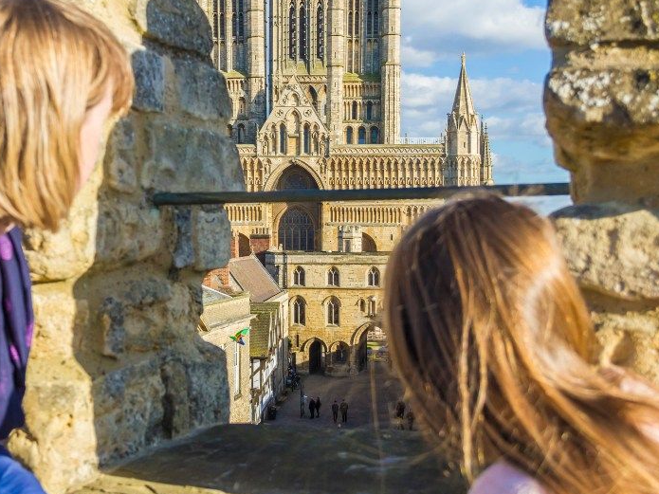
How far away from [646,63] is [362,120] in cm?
5536

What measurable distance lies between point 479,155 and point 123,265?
5179cm

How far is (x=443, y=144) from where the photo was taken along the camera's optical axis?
52074 millimetres

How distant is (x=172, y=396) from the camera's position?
7.96ft

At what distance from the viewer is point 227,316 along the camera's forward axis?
19.2m

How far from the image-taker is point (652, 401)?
3.71ft

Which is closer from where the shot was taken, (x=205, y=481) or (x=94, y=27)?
(x=94, y=27)

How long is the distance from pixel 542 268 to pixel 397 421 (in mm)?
1043

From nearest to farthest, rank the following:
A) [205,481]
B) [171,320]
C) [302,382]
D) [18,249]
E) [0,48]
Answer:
[0,48]
[18,249]
[205,481]
[171,320]
[302,382]

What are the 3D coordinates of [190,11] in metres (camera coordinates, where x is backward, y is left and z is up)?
(-2.56, 0.43, 0.73)

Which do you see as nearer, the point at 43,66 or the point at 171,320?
the point at 43,66

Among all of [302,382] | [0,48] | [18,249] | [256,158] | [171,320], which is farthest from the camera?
[256,158]

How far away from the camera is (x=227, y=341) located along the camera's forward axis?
16.3 m

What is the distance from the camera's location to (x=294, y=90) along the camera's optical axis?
5112cm

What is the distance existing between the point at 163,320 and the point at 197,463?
467 mm

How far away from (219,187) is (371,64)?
56.0 meters

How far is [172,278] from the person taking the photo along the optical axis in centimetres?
249

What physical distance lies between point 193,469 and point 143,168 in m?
0.83

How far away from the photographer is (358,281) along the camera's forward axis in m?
38.7

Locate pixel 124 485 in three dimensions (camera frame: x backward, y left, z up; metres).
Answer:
(-2.01, 0.50, -0.58)

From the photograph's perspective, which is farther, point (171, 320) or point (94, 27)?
point (171, 320)

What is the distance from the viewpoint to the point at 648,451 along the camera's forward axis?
107cm

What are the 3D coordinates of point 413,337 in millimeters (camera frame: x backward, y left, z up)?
(-1147, -114, -122)
